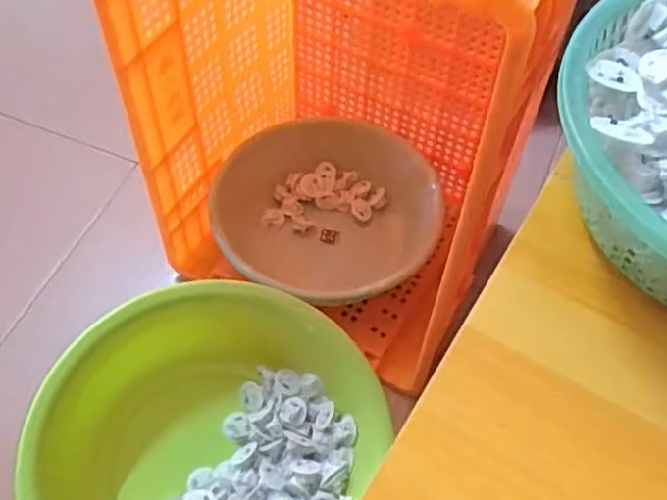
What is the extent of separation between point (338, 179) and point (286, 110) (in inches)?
5.27

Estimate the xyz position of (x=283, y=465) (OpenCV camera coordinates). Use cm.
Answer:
(-5.4, 23.5, 76.2)

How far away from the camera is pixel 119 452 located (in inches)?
29.01

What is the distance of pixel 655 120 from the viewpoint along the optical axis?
36.4cm

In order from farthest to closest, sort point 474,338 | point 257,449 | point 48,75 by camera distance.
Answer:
point 48,75
point 257,449
point 474,338

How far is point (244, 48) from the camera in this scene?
0.890 m

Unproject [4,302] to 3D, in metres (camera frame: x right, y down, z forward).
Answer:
(-0.452, 0.072, 0.975)

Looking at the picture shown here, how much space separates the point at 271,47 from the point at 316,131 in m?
0.134

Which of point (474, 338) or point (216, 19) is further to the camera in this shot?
point (216, 19)

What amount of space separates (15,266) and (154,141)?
1.116 feet

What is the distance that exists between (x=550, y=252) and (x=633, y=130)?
0.303 feet

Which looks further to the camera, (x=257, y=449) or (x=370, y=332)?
(x=370, y=332)

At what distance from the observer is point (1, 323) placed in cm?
96.5

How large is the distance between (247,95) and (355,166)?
187 millimetres

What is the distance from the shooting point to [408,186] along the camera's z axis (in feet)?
3.147

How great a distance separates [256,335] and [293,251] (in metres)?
0.186

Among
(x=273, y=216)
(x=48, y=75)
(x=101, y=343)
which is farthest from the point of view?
(x=48, y=75)

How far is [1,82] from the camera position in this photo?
1465 mm

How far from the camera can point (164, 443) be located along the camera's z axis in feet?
2.536

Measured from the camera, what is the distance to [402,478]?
1.161 feet

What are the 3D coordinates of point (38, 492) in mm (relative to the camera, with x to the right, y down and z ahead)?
(-275, 226, 660)

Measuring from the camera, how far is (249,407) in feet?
2.586

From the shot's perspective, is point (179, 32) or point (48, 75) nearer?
point (179, 32)
